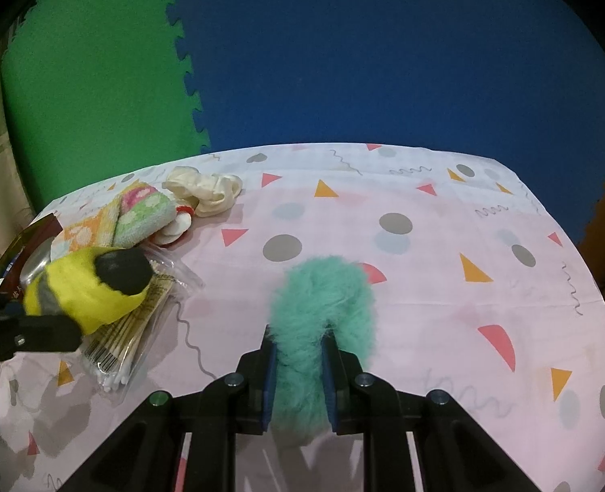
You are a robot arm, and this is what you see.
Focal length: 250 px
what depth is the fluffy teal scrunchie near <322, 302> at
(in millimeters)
Maybe 114 mm.
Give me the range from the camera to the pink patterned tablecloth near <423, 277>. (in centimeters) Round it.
About 16 cm from the camera.
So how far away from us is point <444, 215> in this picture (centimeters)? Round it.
Close to 22 cm.
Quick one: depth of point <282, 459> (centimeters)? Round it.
That's 9 cm.
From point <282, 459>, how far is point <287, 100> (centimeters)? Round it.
I get 42 cm.
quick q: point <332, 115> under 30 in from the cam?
Yes.
